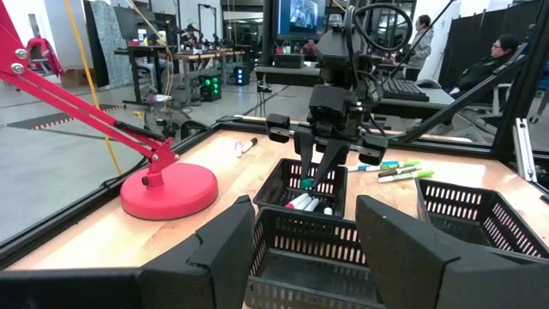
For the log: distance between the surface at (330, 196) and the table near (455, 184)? 18.5 cm
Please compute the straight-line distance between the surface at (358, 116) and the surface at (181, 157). 38.9 cm
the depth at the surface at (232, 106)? 353.7 cm
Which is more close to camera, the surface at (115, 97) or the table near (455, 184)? The table near (455, 184)
